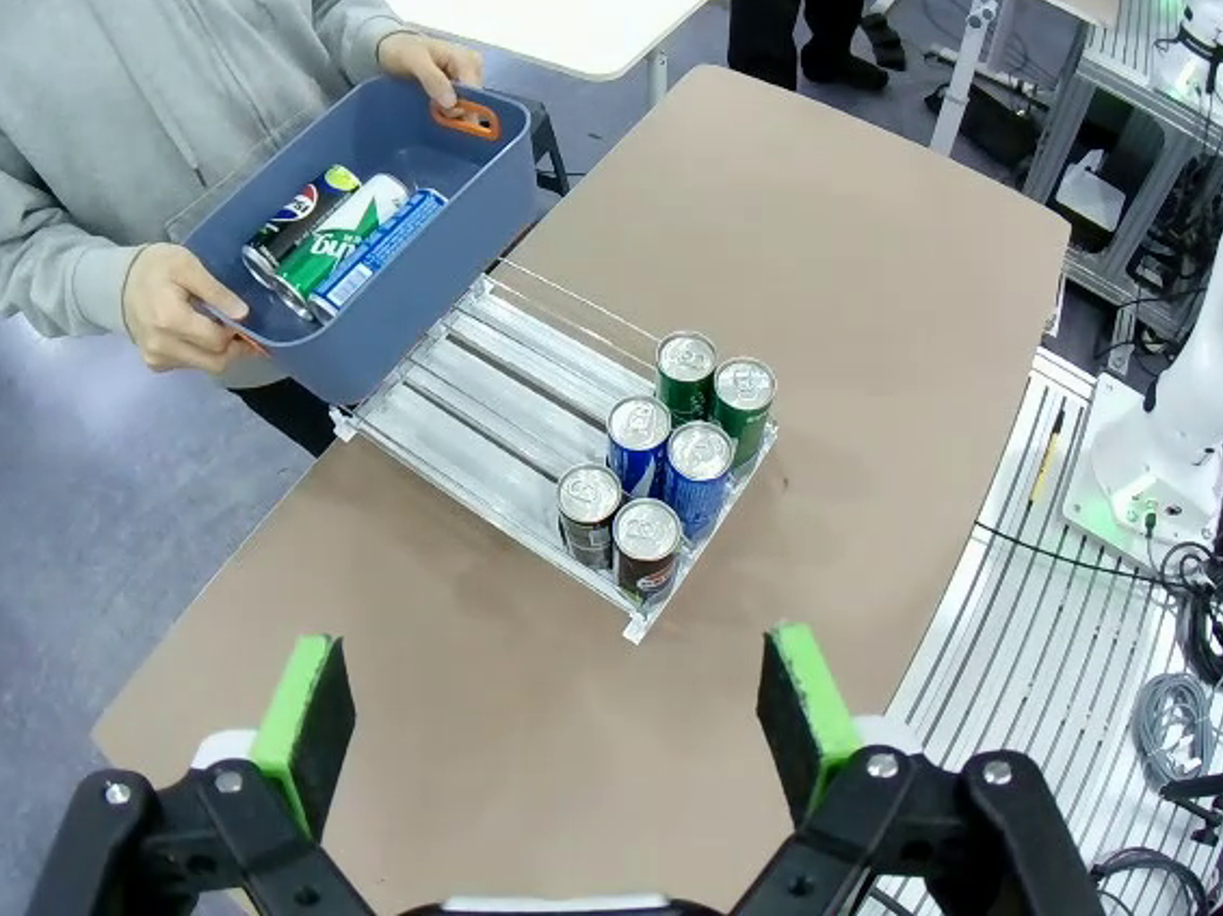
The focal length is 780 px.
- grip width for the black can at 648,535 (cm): 4.8
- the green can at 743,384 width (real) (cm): 4.7
